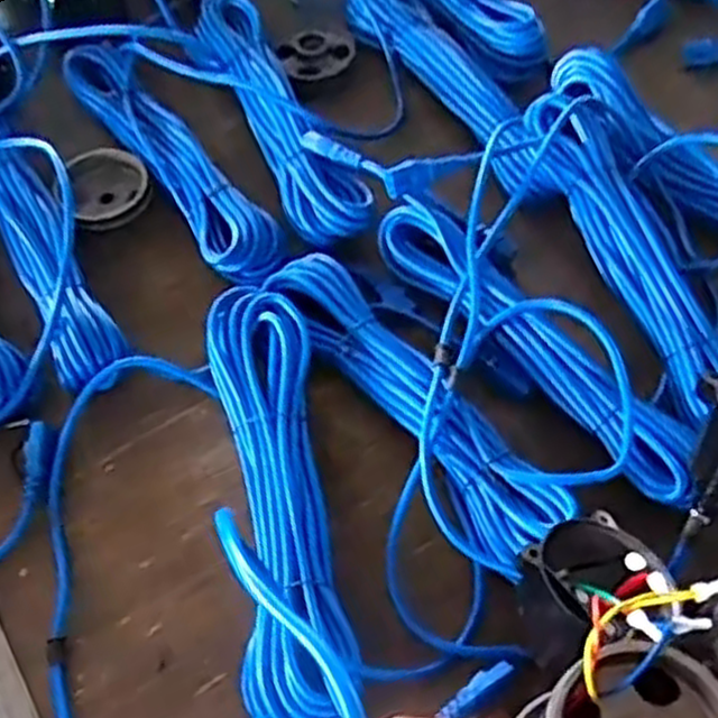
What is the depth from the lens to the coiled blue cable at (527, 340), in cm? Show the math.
Edges: (386, 213), (689, 482)
Physical size across the view ≈ 32.7 cm
Size in pixels = √((689 - 386)² + (482 - 213)²) = 405 px
Focal length ≈ 860 px
Distance from the camera = focal length · physical size / size in pixels = 860 · 32.7 / 405 = 69.4 cm
